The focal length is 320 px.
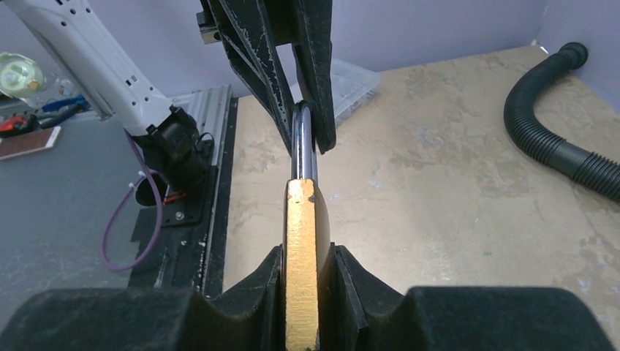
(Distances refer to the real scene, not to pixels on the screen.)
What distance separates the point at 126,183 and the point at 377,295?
2.109 feet

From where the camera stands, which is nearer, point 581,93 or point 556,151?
point 556,151

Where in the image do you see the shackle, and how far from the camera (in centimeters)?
(303, 150), 12.0 centimeters

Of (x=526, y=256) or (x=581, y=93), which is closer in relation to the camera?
(x=526, y=256)

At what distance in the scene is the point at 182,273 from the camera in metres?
0.47

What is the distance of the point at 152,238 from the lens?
1.639 ft

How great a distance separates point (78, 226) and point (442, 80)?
2.507ft

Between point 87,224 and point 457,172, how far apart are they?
64.2cm

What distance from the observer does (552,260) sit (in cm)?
40.9

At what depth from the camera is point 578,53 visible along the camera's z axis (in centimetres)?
61.1

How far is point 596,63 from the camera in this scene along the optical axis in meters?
0.60

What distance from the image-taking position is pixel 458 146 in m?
0.56

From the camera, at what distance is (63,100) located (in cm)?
80.1

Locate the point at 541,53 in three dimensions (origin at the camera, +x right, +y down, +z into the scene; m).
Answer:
(0.505, -0.280, 0.701)

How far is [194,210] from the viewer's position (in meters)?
0.53

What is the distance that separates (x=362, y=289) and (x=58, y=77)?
106.1 centimetres

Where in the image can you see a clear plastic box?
(351, 80)

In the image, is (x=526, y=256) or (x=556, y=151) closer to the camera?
(x=526, y=256)

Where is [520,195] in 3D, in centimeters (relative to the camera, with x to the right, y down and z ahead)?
(31.1, 2.5, 47.7)
